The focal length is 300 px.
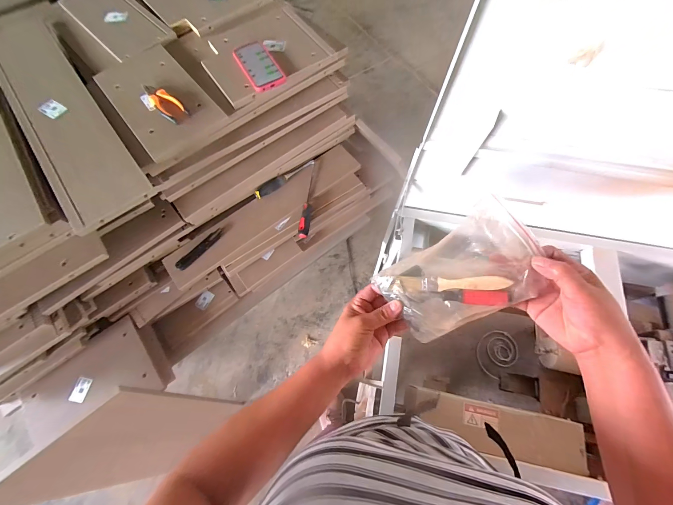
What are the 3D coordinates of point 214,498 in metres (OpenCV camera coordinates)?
(-0.127, 0.256, 0.307)

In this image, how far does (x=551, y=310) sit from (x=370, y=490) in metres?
0.292

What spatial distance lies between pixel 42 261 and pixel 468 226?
3.010 ft

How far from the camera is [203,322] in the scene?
3.125 feet

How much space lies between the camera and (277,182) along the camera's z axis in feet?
2.988

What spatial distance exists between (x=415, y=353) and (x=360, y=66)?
1.966 m

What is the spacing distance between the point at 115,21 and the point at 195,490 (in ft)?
3.734

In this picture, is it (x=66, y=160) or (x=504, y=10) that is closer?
(x=504, y=10)

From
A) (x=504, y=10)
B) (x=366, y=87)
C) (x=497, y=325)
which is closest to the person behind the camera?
(x=504, y=10)

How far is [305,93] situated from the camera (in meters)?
0.801

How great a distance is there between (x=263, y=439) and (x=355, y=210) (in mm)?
780

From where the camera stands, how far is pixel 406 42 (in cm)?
208.4

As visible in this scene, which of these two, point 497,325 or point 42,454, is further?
point 497,325

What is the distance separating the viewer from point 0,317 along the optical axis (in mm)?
647

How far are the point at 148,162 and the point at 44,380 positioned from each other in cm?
73.7

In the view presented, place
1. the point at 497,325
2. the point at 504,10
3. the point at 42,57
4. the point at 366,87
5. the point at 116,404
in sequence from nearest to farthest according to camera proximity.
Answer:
the point at 504,10 < the point at 116,404 < the point at 42,57 < the point at 497,325 < the point at 366,87

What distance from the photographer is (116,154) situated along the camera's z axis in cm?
65.6

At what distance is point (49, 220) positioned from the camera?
0.612 meters

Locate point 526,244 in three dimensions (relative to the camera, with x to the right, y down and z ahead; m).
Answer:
(0.231, -0.009, 0.358)

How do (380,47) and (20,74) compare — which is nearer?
(20,74)

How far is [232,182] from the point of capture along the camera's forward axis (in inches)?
32.92

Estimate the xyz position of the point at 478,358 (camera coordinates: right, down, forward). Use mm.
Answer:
(629, 469, 1314)

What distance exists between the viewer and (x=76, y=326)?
31.57 inches
